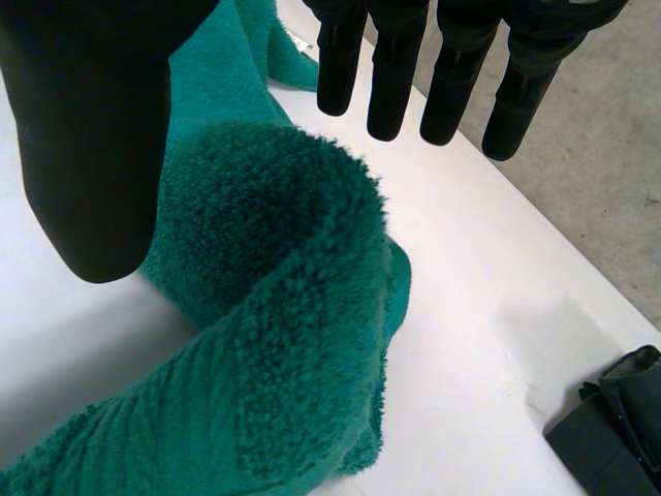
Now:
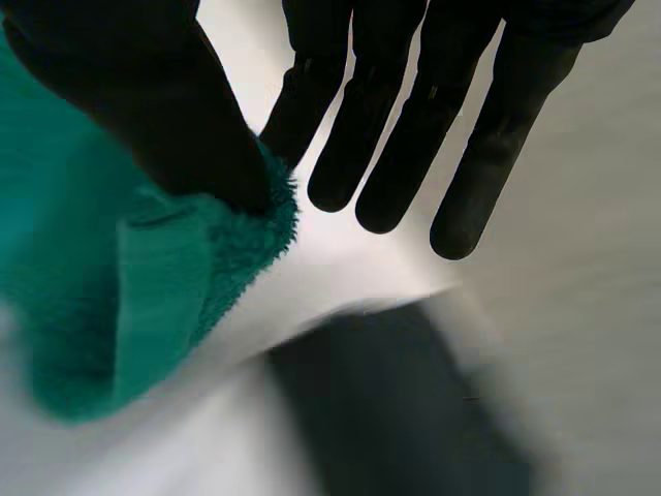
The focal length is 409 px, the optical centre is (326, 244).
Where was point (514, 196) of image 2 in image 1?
[650, 239]
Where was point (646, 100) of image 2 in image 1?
out of view
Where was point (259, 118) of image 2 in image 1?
[412, 211]
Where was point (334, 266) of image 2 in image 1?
[530, 353]
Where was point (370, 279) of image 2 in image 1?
[561, 359]
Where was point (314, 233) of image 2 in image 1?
[503, 321]
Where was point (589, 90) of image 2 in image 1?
out of view
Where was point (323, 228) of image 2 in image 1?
[508, 315]
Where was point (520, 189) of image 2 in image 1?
[655, 231]
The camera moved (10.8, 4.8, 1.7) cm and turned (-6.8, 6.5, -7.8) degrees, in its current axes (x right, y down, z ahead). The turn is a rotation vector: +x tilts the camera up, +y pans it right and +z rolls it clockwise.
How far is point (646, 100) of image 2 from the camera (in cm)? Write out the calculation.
Match in image 1: out of view, so can't triangulate
Estimated depth ≈ 44.9 cm
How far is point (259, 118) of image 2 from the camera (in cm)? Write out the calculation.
Match in image 1: (412, 211)
Lens distortion: small
With the camera's turn undone = (412, 211) rotated by (6.8, -6.5, 7.8) degrees = (372, 171)
Parallax in x = 372 - 259 = 113 px
Pixels from centre = 372 - 326 = 46 px
Depth = (focal length * move right - pixels from centre * move ahead) / parallax = (409 * 10.8 - 46 * 1.7) / 113 = (4417.2 - 78.2) / 113 = 4339 / 113 = 38.4 cm
